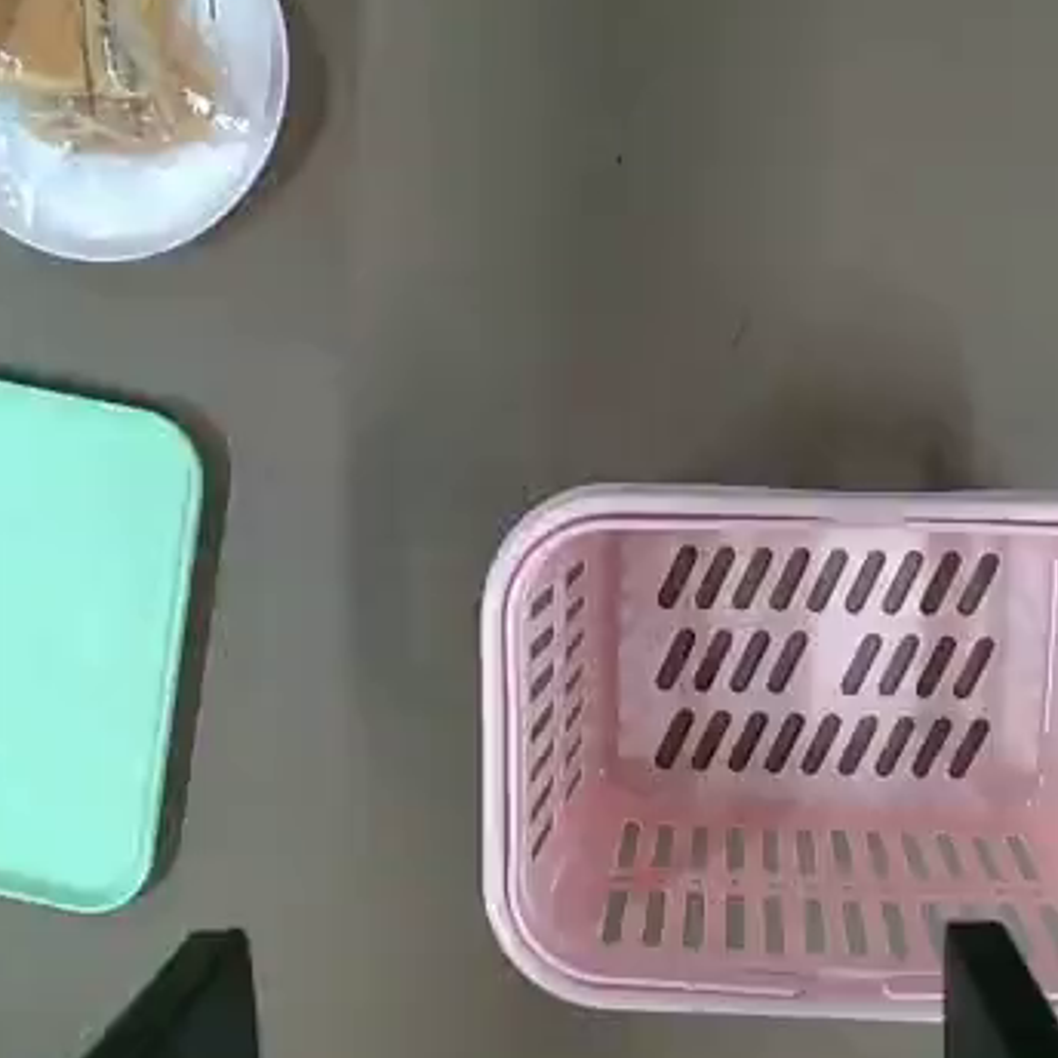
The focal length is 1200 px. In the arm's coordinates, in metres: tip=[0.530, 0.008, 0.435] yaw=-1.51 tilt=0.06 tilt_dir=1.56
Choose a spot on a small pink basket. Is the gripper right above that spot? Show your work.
Small pink basket: at (804, 727)
Where the gripper would land: (712, 529)
Error right in the image ≈ 0.045 m
Error up in the image ≈ -0.100 m
Image right, in the arm's axes = (cos(yaw), sin(yaw)) = (cos(-1.51), sin(-1.51)) = (0.061, -0.998)
Image up, in the arm's axes = (-sin(yaw), cos(yaw)) = (0.998, 0.061)
Move = error right × image right + error up × image up = 0.045 × (0.061, -0.998) + (-0.100) × (0.998, 0.061) = (-0.097, -0.051) m
Target = tip + move = (0.530, 0.008) + (-0.097, -0.051) = (0.433, -0.043) m
Distance to move = √((-0.097)² + (-0.051)²) = 0.110 m
Lined up (within 0.02 m)? 0.110 ≥ 0.02, so no
